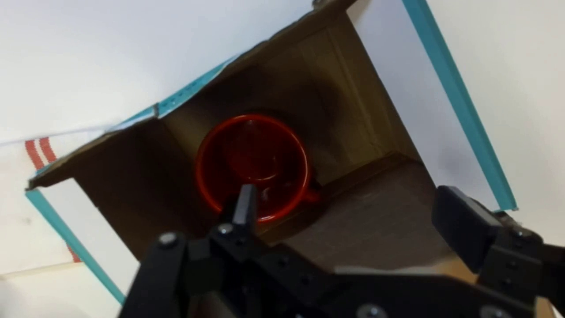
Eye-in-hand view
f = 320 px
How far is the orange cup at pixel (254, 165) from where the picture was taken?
The camera is 350 millimeters from the orange cup at pixel (254, 165).

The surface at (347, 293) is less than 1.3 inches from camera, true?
no

